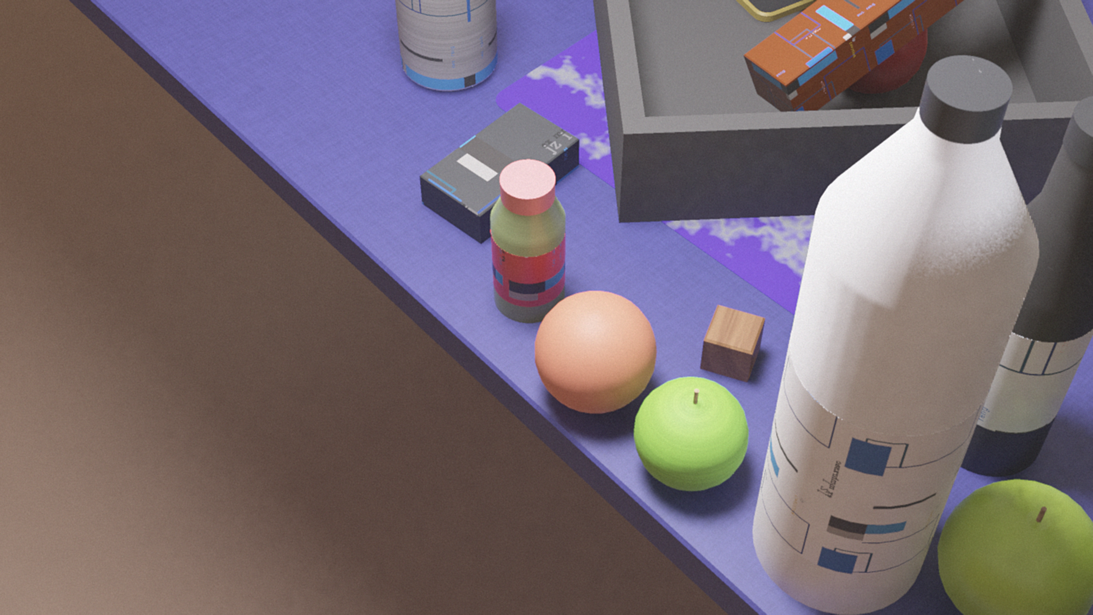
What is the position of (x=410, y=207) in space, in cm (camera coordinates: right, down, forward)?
(-8.5, -6.3, 91.4)

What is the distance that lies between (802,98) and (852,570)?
0.309m

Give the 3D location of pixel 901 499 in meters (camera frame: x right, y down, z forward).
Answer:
(0.158, 0.086, 0.651)

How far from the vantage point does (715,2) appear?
1.039 meters

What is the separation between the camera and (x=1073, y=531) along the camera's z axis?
2.239 ft

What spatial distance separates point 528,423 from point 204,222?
1287 mm

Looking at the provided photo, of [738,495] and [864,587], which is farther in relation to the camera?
[738,495]

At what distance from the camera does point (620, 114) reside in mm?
863

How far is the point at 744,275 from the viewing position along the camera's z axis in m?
0.876

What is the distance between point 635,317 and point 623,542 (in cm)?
95.2

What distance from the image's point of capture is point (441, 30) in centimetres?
93.8

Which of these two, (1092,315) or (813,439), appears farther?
(1092,315)

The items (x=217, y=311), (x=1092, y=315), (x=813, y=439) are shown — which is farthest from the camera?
(x=217, y=311)

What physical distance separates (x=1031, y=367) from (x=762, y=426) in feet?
0.508

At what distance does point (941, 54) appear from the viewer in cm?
100.2

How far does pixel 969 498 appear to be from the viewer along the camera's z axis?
0.711 metres

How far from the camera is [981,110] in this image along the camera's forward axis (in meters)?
0.512
